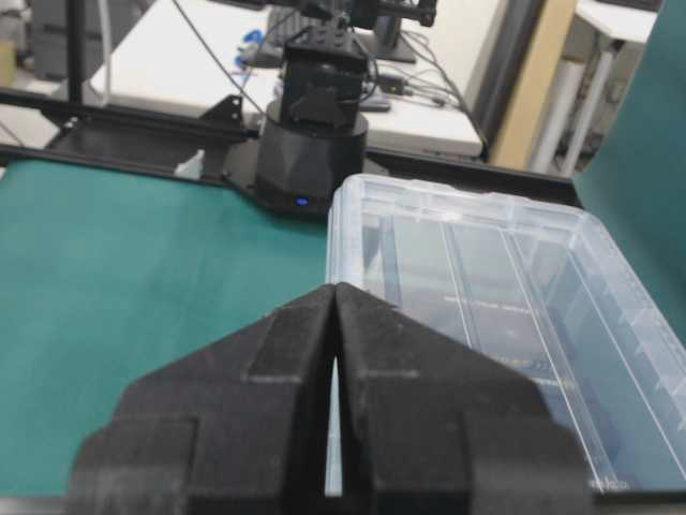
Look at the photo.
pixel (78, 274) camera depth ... 0.642m.
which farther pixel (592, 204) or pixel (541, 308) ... Pixel (592, 204).
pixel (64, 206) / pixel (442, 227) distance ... 0.438m.
